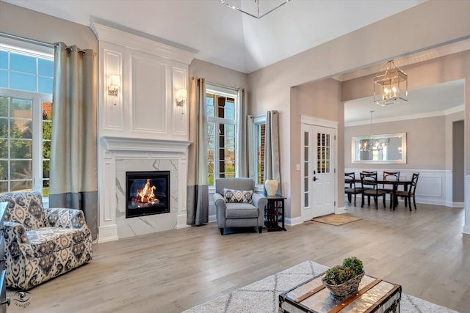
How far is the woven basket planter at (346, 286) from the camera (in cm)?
153.4
